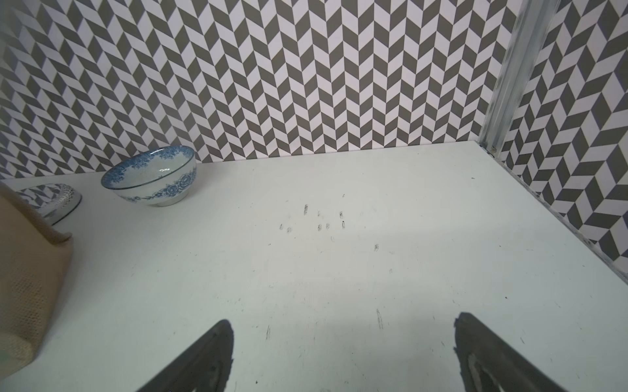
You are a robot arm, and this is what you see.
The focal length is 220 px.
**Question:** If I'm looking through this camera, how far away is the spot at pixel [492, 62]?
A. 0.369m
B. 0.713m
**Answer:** A.

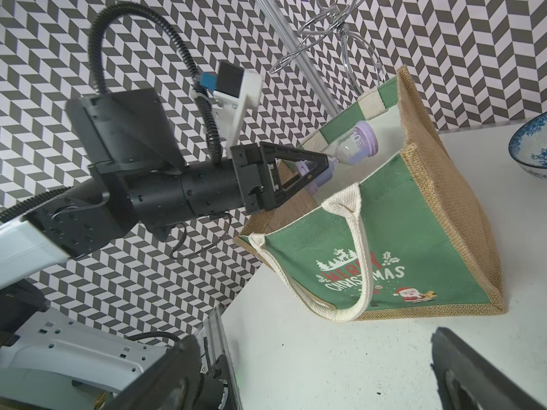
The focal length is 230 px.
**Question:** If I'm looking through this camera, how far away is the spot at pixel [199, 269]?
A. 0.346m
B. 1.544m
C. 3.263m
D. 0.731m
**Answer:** D.

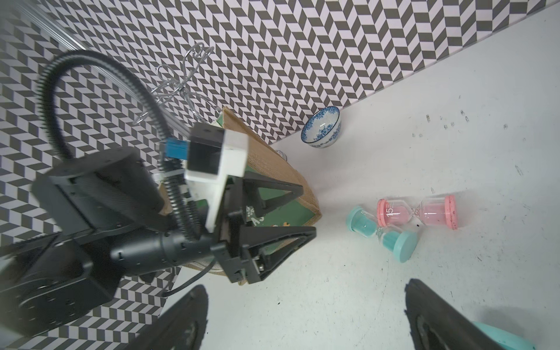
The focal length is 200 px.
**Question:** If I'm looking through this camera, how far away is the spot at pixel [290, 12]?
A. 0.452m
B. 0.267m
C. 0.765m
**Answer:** A.

